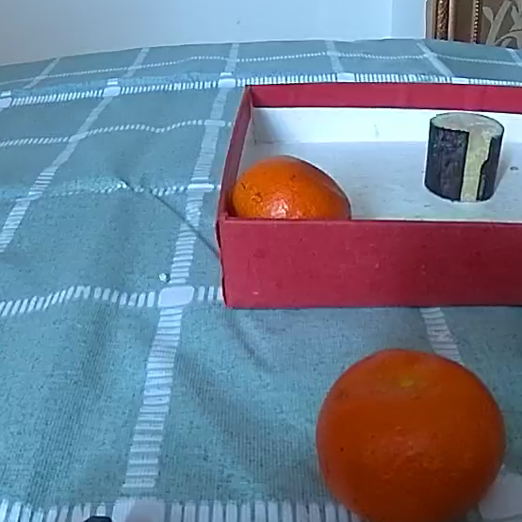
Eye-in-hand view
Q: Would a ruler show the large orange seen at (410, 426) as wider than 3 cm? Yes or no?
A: Yes.
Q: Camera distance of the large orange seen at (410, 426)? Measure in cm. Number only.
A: 14.8
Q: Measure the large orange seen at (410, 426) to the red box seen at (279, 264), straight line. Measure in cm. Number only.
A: 9.6
